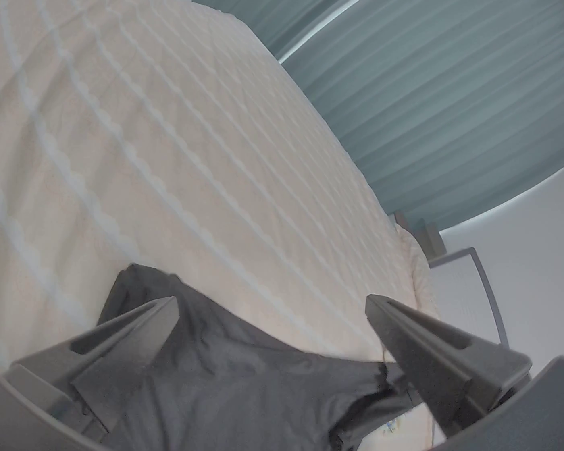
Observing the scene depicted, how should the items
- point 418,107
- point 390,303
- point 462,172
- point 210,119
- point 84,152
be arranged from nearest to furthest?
point 390,303, point 84,152, point 210,119, point 418,107, point 462,172

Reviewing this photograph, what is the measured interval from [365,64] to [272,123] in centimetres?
96.9

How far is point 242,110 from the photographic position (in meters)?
0.42

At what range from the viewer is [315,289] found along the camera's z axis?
38.9cm

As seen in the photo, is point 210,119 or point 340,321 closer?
point 210,119

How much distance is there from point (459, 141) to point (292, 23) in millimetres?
1316

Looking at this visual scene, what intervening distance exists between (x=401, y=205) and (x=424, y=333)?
177.5 centimetres

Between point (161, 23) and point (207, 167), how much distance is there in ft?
1.34

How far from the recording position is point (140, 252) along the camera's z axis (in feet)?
0.60

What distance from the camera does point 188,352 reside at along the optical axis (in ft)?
0.59

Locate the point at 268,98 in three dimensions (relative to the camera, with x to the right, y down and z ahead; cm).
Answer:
(-3.7, -38.1, 55.8)

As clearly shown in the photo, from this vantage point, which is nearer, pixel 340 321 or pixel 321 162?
pixel 340 321

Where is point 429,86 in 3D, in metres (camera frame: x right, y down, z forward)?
(0.908, -0.799, 0.938)

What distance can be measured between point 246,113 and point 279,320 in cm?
42.2

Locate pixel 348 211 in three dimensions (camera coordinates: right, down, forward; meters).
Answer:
(0.225, -0.045, 0.691)

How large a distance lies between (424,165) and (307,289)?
1.42 metres

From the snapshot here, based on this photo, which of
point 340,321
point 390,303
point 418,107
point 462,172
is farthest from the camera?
point 462,172

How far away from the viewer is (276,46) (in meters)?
1.00

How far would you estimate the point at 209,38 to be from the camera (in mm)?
433

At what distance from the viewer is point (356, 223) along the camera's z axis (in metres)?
0.71

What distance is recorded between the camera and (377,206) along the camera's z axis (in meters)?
1.08

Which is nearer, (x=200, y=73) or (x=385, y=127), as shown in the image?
(x=200, y=73)

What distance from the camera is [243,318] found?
0.25 metres
